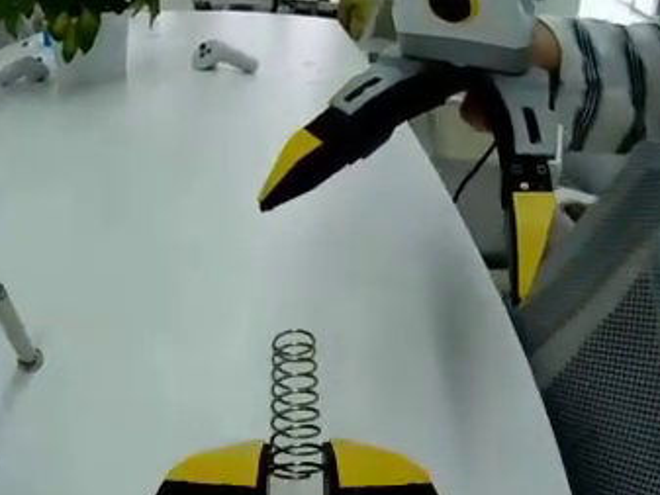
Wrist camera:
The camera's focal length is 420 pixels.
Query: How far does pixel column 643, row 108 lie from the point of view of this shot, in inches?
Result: 9.4 inches
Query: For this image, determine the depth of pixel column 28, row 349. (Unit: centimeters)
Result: 18.2 centimeters
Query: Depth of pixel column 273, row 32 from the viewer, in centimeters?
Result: 113.7 centimeters
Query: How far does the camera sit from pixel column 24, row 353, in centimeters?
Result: 17.9 centimeters
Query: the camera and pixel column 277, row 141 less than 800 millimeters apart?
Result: yes
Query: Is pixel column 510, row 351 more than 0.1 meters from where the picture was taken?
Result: yes
